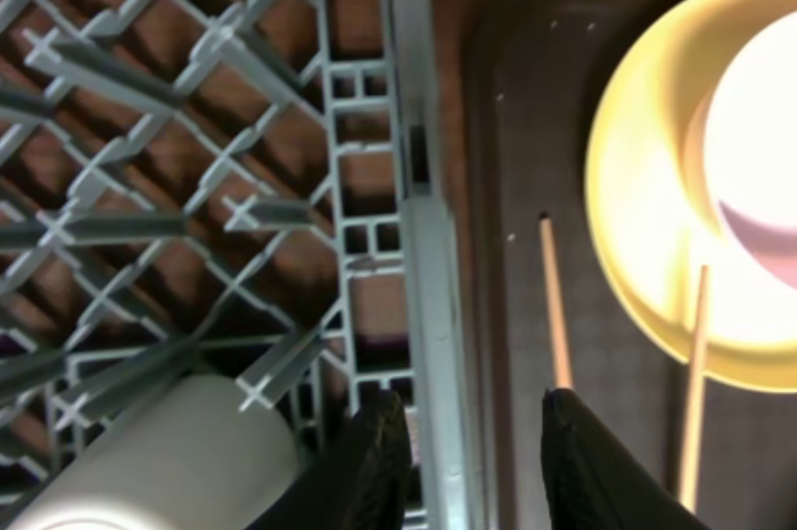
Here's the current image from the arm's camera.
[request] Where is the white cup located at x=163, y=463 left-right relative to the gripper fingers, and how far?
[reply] 9.1 cm left.
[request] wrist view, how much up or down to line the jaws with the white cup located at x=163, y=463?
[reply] 7.0 cm down.
